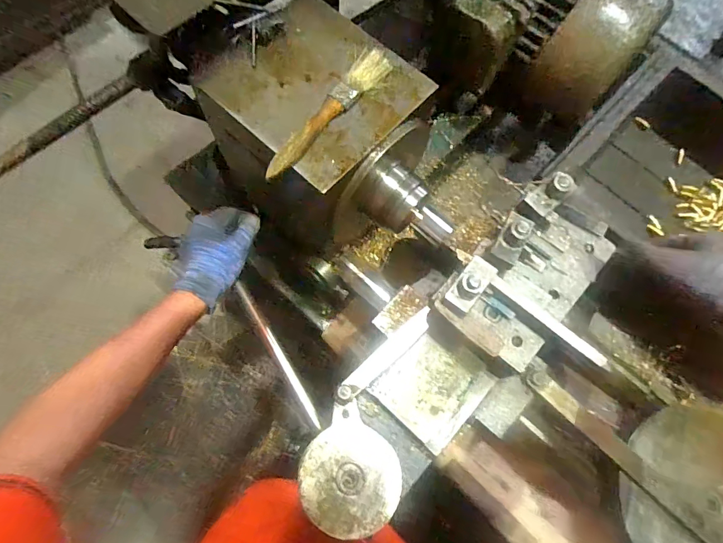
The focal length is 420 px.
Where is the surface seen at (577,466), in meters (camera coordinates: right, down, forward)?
(0.234, 0.212, 0.466)

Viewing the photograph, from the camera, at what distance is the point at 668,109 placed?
2.504 feet

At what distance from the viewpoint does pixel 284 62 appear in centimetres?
38.2

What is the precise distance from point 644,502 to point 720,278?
0.786 feet

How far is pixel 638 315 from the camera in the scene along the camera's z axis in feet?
2.204

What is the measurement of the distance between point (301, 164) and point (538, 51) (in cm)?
37.8

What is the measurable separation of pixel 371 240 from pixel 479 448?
0.307 meters

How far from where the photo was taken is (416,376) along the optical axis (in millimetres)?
438

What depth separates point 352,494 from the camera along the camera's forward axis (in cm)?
39.6

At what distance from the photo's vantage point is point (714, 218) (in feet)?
2.137

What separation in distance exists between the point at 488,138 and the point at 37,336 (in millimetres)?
1482

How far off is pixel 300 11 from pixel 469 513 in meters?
0.625

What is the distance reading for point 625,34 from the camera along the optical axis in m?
0.479

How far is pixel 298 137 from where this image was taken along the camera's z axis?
351 mm

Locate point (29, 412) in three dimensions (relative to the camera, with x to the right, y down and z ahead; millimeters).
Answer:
(-257, 109, 318)

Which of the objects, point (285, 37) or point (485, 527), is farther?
point (485, 527)

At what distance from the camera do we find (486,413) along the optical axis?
1.482 feet

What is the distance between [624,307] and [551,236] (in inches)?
12.91

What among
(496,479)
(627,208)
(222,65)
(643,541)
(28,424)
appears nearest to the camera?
(28,424)

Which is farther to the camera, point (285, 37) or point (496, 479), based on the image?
point (496, 479)

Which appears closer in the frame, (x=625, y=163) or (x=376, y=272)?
(x=376, y=272)

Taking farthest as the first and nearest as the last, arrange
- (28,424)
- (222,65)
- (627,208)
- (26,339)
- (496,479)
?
(26,339)
(627,208)
(496,479)
(222,65)
(28,424)

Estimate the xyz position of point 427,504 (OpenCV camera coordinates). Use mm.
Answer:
(87, 312, 569)
